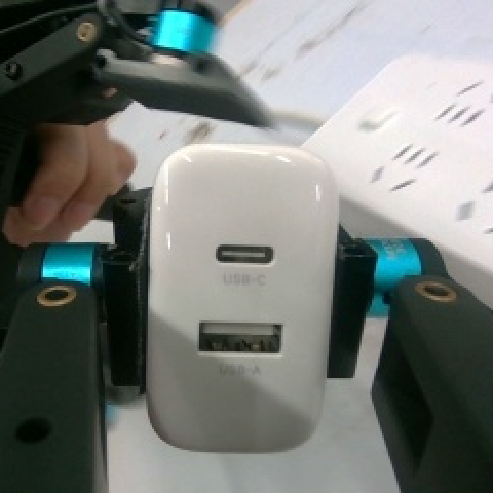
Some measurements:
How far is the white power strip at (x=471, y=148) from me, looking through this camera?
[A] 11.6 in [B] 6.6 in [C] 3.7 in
[B] 6.6 in
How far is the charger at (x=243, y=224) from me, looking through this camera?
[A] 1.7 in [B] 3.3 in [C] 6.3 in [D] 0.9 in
[B] 3.3 in
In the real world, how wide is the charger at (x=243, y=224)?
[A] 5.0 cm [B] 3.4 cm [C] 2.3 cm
[B] 3.4 cm
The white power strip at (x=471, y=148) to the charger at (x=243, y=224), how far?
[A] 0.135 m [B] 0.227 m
[A] 0.135 m
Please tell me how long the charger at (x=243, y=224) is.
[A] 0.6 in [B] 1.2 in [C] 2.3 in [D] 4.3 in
[C] 2.3 in
